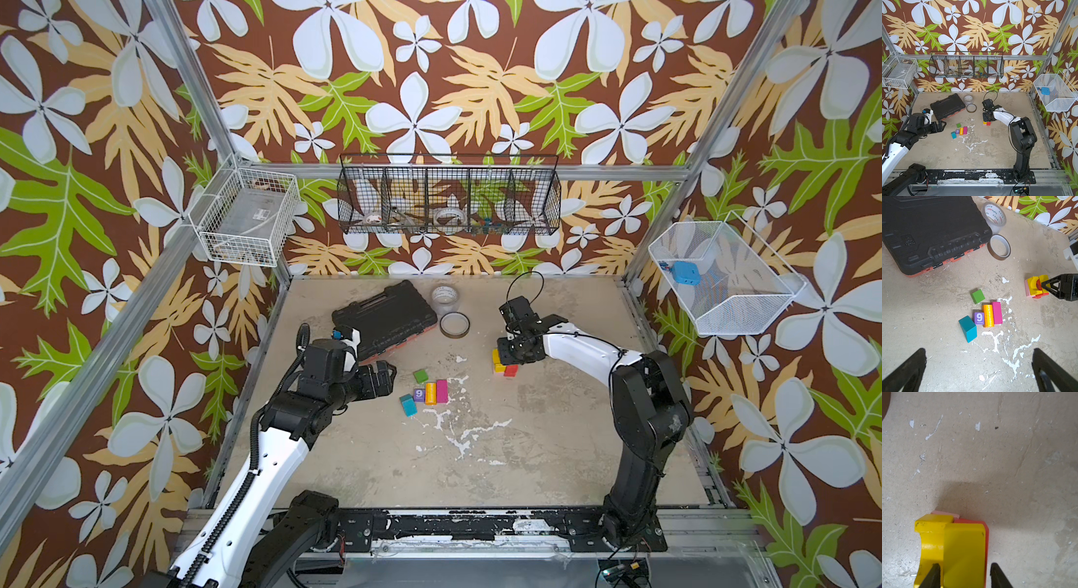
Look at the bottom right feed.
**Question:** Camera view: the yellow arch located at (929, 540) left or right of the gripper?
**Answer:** Left.

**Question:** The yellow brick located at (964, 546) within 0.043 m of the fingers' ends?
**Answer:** Yes.

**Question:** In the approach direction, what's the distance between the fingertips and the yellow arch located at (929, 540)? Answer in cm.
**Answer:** 2.4 cm.

